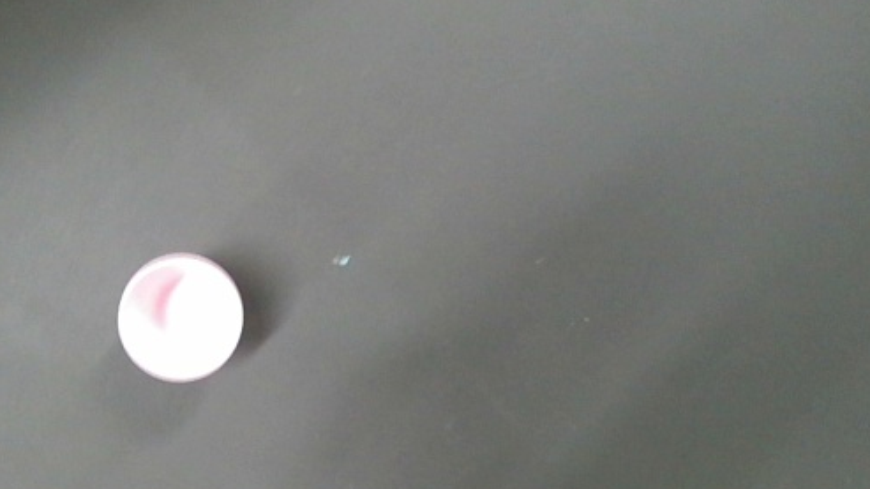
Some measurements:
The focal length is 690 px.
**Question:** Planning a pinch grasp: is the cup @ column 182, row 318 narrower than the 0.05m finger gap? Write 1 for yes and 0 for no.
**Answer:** 0

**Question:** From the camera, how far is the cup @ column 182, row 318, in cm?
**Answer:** 50.4cm

